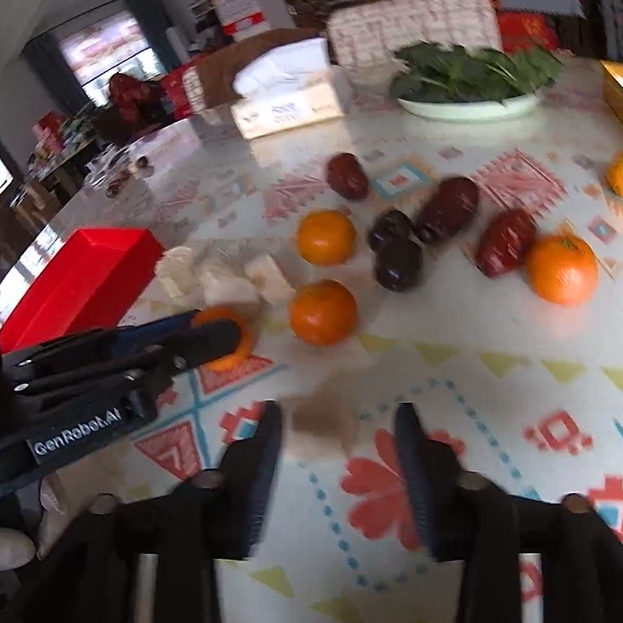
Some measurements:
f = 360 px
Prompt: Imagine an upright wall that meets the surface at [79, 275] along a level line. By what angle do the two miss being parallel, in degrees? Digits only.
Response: 89

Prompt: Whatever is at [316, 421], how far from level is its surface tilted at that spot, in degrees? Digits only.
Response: 0

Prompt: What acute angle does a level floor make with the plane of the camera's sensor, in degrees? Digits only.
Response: 45

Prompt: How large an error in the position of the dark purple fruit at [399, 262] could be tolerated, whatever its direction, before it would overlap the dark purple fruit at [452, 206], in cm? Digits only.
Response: 1.4

